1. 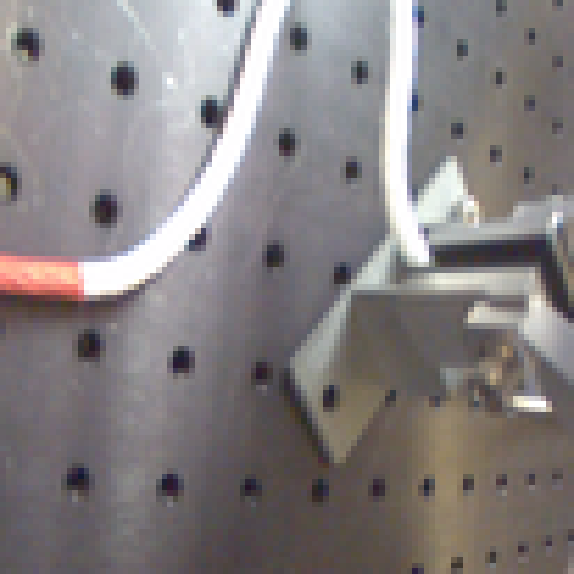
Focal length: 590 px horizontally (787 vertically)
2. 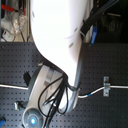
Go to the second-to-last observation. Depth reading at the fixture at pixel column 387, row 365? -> 17.8 centimetres from the camera.
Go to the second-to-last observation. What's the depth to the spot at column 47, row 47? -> Somewhere near 12.6 centimetres.
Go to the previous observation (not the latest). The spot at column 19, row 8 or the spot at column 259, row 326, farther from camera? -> The spot at column 259, row 326 lies farther out.
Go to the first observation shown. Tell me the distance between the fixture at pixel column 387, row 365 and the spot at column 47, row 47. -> About 11.8 centimetres, straight-line.
